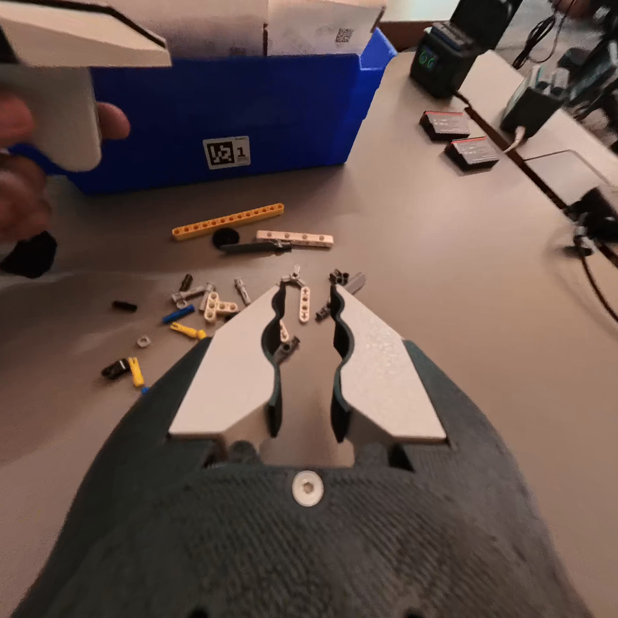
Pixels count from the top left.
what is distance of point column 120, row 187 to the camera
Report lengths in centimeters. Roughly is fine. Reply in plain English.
From where the picture was taken, point column 120, row 187 is about 24 centimeters away.
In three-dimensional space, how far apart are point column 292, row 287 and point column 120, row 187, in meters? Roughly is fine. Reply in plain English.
distance from point column 292, row 287 to point column 120, row 187 is roughly 0.18 meters
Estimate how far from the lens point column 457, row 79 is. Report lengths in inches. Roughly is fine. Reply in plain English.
The distance from the camera to point column 457, row 79 is 14 inches.
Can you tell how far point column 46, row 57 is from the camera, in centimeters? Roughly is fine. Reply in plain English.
Point column 46, row 57 lies at roughly 10 centimeters from the camera.
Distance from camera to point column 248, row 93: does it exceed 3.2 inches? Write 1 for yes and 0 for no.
1
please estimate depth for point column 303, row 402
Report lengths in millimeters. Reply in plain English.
Point column 303, row 402 has a depth from the camera of 189 millimeters.
